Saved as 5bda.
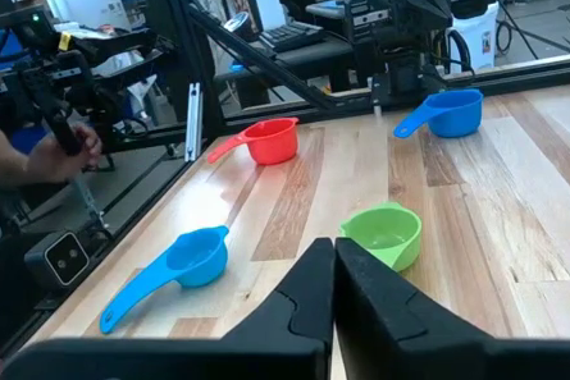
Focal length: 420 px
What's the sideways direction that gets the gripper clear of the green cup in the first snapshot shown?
Left
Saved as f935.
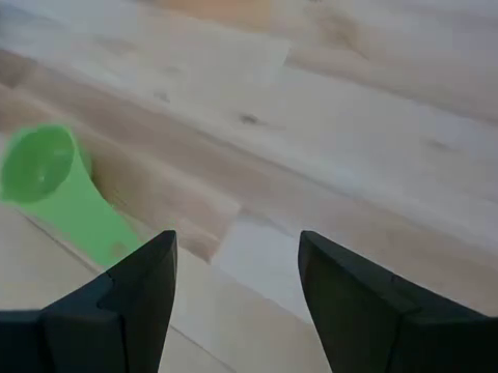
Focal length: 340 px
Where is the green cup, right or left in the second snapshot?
Left
